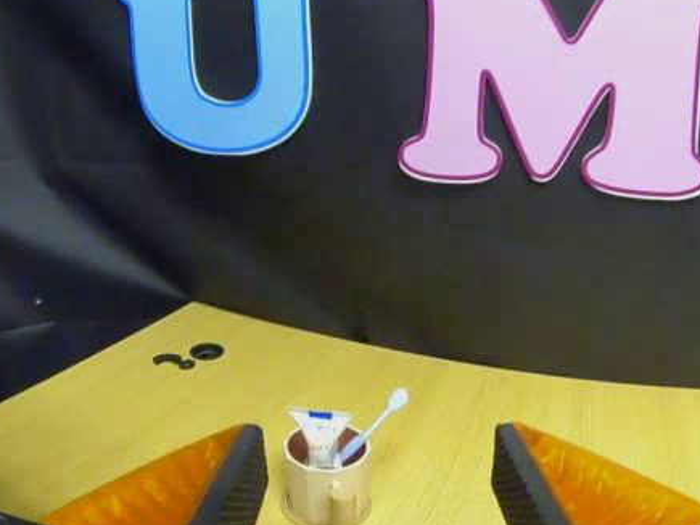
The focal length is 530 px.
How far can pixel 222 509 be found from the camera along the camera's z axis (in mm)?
104

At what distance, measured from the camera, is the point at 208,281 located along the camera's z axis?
86.0 cm

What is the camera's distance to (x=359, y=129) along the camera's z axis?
599 millimetres

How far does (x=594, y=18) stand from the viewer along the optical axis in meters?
0.439

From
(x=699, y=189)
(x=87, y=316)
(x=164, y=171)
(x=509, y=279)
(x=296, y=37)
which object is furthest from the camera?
(x=87, y=316)

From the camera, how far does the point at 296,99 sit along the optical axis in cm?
60.0

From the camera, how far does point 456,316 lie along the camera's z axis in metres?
0.709

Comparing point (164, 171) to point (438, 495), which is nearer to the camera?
point (438, 495)

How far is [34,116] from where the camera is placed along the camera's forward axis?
30.64 inches

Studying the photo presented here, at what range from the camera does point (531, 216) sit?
575 mm

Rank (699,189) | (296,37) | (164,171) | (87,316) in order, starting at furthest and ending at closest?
1. (87,316)
2. (164,171)
3. (296,37)
4. (699,189)

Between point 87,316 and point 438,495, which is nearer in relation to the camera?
point 438,495

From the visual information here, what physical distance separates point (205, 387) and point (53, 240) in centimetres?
45.0

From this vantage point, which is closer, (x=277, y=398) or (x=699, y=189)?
(x=699, y=189)

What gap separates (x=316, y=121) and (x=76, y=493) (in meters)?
0.600

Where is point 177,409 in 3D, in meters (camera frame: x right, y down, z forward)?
(-0.232, 0.231, 0.650)

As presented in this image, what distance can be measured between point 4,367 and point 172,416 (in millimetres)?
560

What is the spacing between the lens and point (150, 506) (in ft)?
0.337

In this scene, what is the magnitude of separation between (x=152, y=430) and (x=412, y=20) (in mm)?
645

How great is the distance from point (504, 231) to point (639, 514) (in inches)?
21.16

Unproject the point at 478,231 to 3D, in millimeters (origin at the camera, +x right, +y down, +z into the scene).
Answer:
(157, -41, 614)

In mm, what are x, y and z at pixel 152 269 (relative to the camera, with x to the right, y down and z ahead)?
(-362, 22, 899)

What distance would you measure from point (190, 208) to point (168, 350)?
0.866ft
